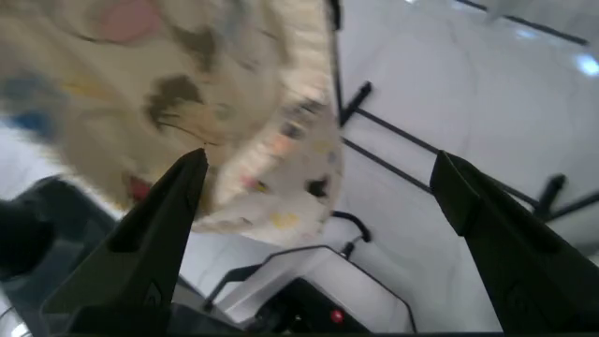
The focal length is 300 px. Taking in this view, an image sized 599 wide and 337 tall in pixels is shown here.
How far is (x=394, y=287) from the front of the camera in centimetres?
94.3

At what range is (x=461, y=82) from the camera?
1178mm

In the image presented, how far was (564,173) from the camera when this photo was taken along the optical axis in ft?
3.232

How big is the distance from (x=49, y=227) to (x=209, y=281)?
2.473 ft

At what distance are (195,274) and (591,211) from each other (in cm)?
130.4

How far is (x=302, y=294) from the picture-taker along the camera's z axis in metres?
0.746

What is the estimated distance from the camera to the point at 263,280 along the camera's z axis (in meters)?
0.779

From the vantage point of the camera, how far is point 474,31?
4.129 ft

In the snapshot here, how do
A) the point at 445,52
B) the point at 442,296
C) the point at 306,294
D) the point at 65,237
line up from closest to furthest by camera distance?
the point at 65,237, the point at 306,294, the point at 442,296, the point at 445,52

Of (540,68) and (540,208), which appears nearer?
(540,208)

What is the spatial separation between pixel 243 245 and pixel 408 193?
0.604 metres

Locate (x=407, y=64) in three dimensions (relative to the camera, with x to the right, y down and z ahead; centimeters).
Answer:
(46.1, -43.6, 125.5)

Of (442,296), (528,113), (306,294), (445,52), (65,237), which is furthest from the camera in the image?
(445,52)

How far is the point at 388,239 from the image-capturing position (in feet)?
3.287

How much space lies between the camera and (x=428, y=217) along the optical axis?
100.7 cm

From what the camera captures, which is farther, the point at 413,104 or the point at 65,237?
the point at 413,104

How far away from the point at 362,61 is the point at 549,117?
71.9 centimetres

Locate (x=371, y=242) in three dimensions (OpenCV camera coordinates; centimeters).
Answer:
(24.7, 24.7, 100.8)

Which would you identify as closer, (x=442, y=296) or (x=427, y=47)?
(x=442, y=296)

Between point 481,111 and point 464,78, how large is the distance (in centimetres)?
16.1

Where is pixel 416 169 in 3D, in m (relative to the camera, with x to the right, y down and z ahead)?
(0.424, 0.004, 1.077)

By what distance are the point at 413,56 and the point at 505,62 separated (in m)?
0.350

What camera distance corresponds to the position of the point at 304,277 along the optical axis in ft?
2.508
